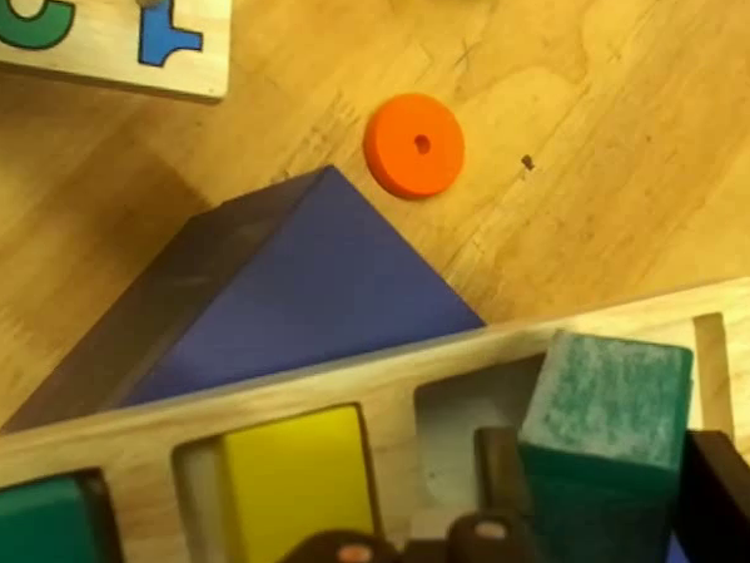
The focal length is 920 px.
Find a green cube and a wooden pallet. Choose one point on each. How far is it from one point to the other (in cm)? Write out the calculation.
Green cube: at (604, 415), depth ≈ 15.6 cm
Wooden pallet: at (149, 541), depth ≈ 15.3 cm
Gap in the image plane ≈ 7.9 cm
Depth gap = 15.6 − 15.3 = 0.3 cm
Distance = √(gap in the image plane² + depth gap²) = √(7.9² + 0.3²) = 7.9 cm
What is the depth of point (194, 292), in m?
0.199
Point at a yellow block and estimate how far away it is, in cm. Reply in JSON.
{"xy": [297, 484], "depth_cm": 16.4}
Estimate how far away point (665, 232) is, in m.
0.399
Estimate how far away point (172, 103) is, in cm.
29.4
